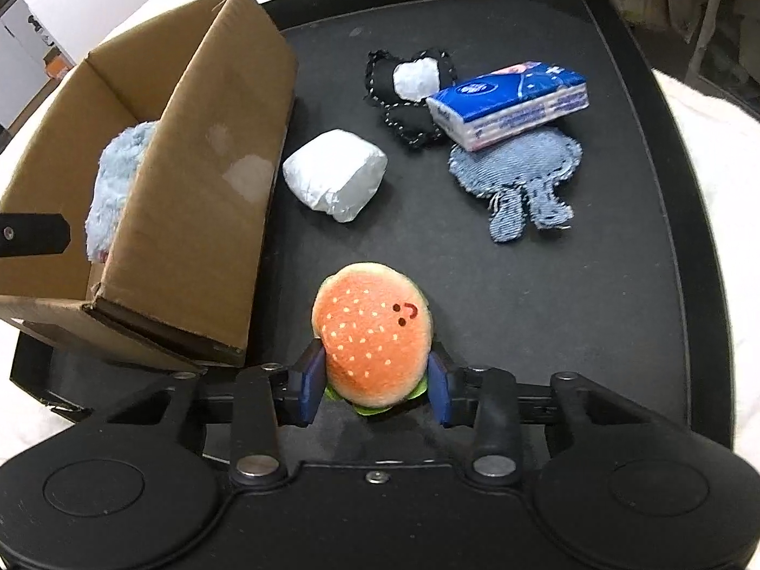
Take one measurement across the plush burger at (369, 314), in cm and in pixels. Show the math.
Actual size ≈ 5.0 cm
Edges: (355, 263), (395, 405)
Apparent size = √((395 - 355)² + (405 - 263)²) = 148 px
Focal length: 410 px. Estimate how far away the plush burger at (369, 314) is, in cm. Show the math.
Depth = focal length · actual size / apparent size = 410 · 5.0 / 148 = 13.9 cm
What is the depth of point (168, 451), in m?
0.055
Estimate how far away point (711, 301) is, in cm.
12.3
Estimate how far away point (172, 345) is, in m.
0.148
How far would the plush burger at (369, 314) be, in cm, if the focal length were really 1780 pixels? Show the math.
Depth = focal length · actual size / apparent size = 1780 · 5.0 / 148 = 60.1 cm
